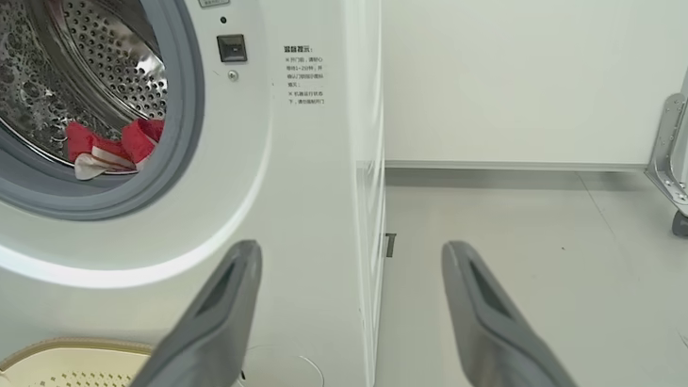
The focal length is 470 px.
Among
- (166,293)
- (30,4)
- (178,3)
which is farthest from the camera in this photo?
(30,4)

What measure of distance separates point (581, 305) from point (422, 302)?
251mm

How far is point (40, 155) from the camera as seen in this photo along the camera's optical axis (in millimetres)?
523

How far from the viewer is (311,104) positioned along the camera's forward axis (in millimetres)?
373

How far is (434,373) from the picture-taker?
0.63 metres

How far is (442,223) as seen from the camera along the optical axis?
0.97 meters

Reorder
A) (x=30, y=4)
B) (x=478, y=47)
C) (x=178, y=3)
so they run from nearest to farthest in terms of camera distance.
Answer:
(x=178, y=3) → (x=30, y=4) → (x=478, y=47)

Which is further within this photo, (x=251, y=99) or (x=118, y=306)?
(x=118, y=306)

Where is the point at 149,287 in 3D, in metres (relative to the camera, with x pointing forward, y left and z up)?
(0.477, 0.209, -0.100)

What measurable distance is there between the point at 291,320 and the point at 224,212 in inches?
5.47

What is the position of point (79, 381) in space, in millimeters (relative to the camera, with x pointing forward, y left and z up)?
(536, 330, -233)

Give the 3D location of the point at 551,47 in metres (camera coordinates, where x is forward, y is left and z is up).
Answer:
(0.889, -0.381, 0.269)

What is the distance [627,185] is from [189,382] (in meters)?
1.19

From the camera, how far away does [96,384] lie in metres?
0.54

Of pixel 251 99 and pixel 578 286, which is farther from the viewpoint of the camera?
pixel 578 286

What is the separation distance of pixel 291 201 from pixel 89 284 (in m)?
0.26

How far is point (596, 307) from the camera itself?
721 millimetres

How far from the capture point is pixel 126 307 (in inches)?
19.52

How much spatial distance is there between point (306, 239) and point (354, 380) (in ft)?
0.68

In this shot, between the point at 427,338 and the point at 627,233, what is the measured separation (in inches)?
19.43

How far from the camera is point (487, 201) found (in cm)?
103.9

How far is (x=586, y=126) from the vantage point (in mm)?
953

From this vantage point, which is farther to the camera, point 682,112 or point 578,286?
point 682,112
